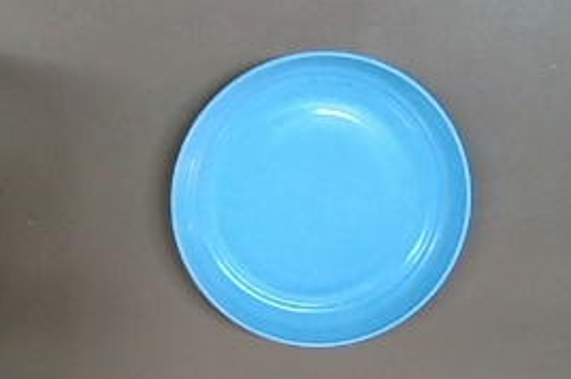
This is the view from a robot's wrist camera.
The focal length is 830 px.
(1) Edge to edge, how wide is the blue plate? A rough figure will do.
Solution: 20 centimetres
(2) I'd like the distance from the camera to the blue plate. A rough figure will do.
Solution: 56 centimetres
